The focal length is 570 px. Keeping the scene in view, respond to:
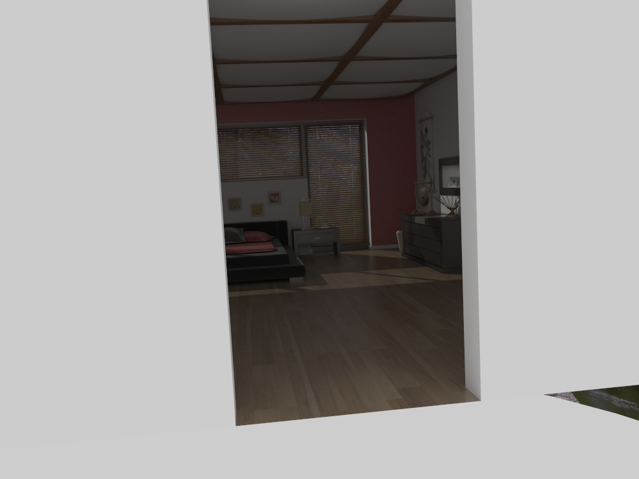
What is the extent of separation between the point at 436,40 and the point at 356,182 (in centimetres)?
434

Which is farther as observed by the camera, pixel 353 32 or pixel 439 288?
pixel 439 288

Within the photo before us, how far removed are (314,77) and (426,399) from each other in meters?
4.74

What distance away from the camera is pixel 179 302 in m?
2.57

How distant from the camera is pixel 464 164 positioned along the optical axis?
2.82 m

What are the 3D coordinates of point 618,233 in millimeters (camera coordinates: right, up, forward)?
(1479, 32, 2819)

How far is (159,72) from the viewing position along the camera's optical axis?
2.47 meters

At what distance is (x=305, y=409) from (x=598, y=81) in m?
2.14

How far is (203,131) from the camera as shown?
2515 mm

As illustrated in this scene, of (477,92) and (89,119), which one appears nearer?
(89,119)

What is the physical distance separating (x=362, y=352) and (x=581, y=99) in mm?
1963

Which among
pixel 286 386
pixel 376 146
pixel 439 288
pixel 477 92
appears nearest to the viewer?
pixel 477 92

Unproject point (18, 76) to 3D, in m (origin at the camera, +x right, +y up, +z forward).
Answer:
(-1.27, 0.69, 2.39)

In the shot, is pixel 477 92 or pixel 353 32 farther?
pixel 353 32

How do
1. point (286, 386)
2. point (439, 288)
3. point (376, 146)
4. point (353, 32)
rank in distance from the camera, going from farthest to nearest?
1. point (376, 146)
2. point (439, 288)
3. point (353, 32)
4. point (286, 386)

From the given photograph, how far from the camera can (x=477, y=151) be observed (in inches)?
106

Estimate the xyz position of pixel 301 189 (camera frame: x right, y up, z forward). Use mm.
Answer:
(-276, 782, 8899)

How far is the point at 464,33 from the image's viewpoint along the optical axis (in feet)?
8.95

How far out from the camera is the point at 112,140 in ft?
8.09

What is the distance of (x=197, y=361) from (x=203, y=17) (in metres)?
1.53

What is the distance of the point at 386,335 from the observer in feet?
13.4

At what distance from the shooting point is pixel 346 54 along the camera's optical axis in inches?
223

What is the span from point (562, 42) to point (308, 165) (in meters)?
6.61
